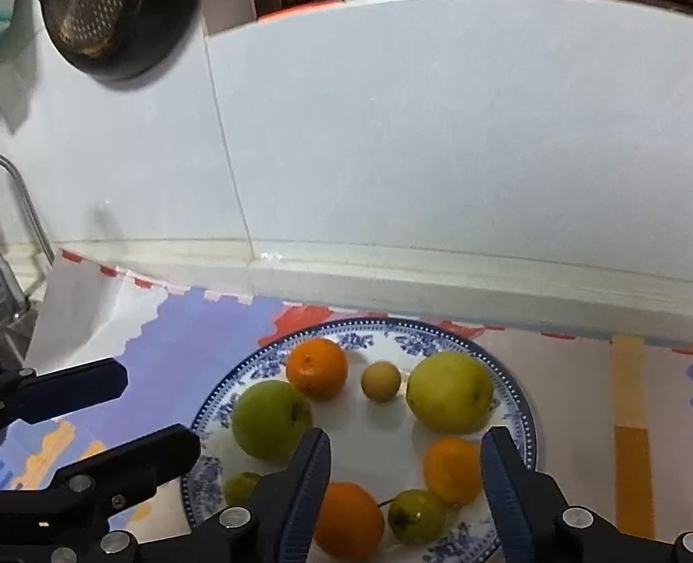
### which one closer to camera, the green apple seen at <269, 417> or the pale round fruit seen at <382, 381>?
the green apple

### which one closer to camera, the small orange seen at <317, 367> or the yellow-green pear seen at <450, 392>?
the yellow-green pear

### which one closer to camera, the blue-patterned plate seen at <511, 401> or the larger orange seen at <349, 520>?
the larger orange

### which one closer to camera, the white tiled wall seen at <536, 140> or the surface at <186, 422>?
the white tiled wall seen at <536, 140>

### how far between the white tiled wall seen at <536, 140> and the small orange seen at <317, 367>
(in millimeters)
about 196 millimeters

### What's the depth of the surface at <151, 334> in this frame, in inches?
about 15.0 inches

